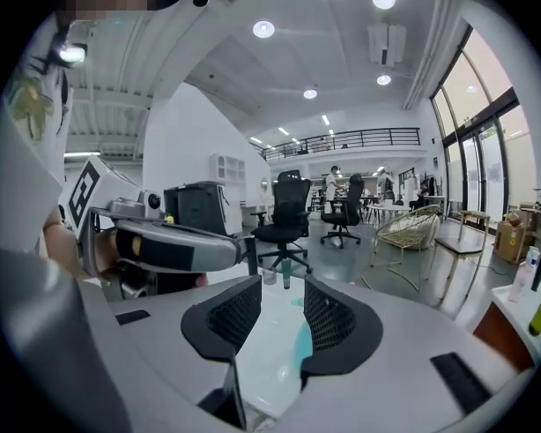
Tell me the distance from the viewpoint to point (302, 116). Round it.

Somewhere near 5.0 m.

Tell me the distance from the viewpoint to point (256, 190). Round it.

Somewhere near 4.3 m.

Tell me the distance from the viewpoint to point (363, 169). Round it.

Somewhere near 5.2 m.

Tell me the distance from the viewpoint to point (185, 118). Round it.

Somewhere near 2.0 m.

